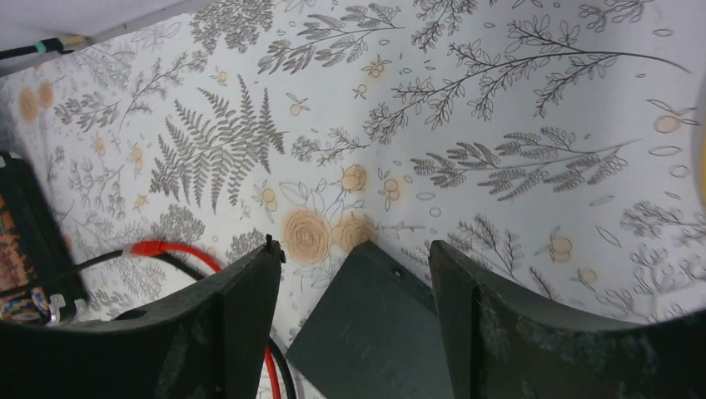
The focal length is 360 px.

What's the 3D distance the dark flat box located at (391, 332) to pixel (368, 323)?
I get 1.5 centimetres.
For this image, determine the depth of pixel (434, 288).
I'd estimate 14.3 centimetres.
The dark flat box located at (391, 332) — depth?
Depth: 21.2 centimetres.
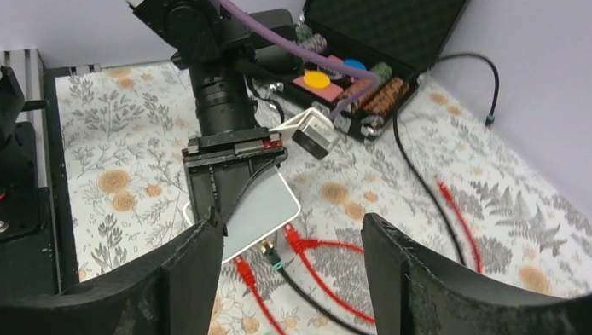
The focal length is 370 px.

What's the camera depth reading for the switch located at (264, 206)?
35.4 centimetres from the camera.
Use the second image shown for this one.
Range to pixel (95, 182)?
Approximately 48.6 centimetres.
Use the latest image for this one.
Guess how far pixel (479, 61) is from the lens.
The depth is 69.6 centimetres.
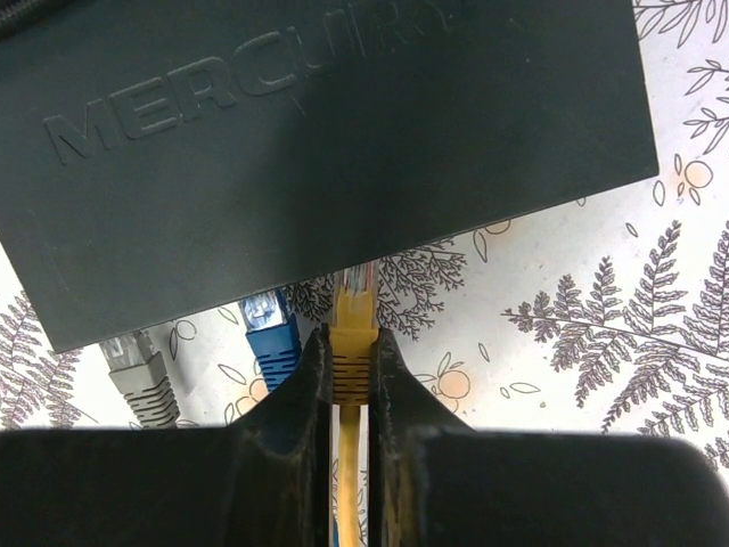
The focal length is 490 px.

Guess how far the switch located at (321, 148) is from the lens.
Its depth is about 11.3 centimetres.
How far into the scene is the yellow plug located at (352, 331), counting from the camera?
12.6 centimetres from the camera.
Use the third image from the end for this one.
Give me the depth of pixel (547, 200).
19.1 centimetres.
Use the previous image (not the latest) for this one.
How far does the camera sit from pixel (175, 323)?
That's 8.9 centimetres.
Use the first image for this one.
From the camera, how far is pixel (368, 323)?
That's 21.8 centimetres.
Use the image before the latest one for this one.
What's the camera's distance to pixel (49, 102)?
It's 58.0 centimetres away.
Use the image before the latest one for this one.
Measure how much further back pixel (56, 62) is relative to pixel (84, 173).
Just about 19.7 centimetres.
